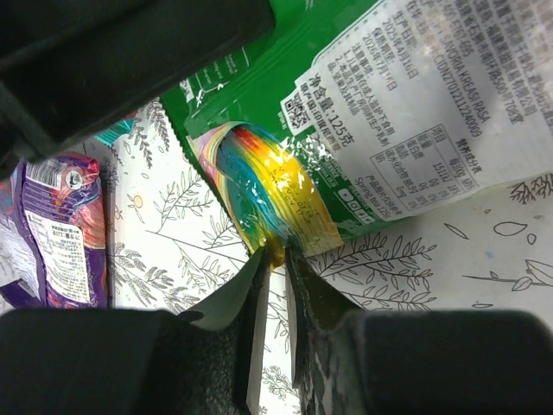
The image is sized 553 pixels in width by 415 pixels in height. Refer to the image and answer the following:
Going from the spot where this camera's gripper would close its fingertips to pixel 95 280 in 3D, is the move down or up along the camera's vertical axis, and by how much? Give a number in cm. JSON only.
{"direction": "down", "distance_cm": 2.9}

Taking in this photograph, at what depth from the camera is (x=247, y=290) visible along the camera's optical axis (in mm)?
93

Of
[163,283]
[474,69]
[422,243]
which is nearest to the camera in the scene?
[474,69]

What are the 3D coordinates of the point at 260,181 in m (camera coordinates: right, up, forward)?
(-0.007, 0.010, 0.120)

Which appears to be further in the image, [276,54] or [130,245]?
[130,245]

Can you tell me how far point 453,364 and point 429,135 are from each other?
0.070m

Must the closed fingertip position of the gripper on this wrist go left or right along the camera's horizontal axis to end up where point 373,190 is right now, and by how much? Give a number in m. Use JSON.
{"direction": "right", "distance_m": 0.029}

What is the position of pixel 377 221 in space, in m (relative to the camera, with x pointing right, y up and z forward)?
(0.033, -0.003, 0.113)

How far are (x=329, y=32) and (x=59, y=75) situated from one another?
0.076m

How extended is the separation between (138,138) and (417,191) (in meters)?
0.165

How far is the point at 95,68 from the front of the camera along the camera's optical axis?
9.6 cm

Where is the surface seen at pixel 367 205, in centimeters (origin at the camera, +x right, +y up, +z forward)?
(2.8, 0.2, 10.7)

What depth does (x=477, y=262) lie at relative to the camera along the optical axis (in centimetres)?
11.3

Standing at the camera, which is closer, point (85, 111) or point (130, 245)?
point (85, 111)

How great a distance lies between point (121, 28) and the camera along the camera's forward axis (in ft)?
0.312

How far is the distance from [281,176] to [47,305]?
25.1 cm

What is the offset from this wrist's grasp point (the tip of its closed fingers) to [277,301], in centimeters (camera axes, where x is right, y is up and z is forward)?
(0.0, -2.5, 1.3)

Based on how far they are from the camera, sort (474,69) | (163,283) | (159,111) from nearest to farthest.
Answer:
(474,69) → (159,111) → (163,283)

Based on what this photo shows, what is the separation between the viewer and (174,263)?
0.201m

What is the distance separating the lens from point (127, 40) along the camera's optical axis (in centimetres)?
9.7

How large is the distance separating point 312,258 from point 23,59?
0.386 feet

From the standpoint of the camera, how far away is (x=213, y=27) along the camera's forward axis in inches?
4.10

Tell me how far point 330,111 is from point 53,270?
236mm

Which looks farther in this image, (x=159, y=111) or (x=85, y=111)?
(x=159, y=111)

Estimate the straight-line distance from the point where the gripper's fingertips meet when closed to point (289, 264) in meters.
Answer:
0.025

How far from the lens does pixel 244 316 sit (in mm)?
74

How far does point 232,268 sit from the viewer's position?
176mm
